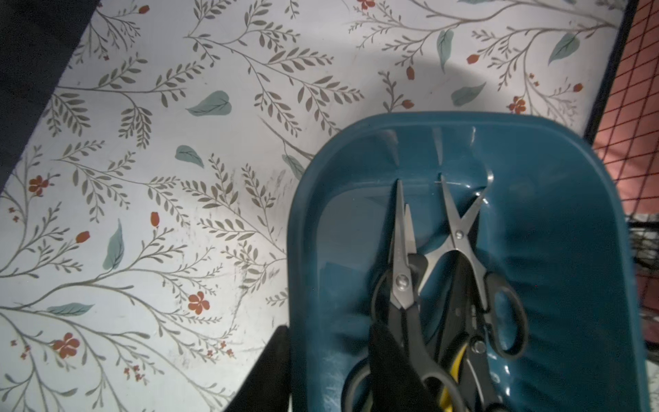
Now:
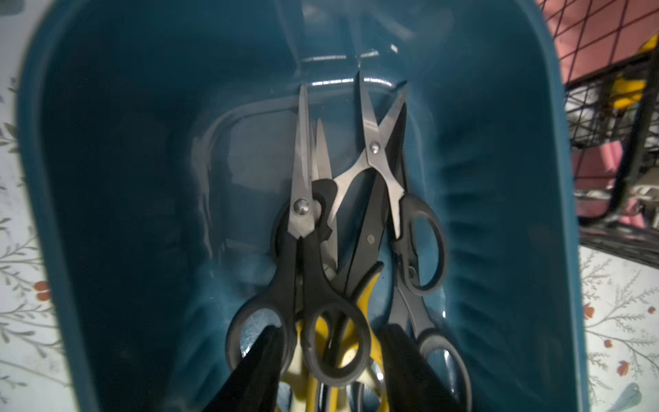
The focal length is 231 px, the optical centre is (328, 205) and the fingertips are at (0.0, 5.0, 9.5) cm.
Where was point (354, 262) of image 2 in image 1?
[444, 332]
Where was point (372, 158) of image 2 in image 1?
[457, 242]
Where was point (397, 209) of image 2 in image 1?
[482, 286]
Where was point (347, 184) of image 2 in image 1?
[435, 261]
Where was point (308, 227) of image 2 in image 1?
[408, 300]
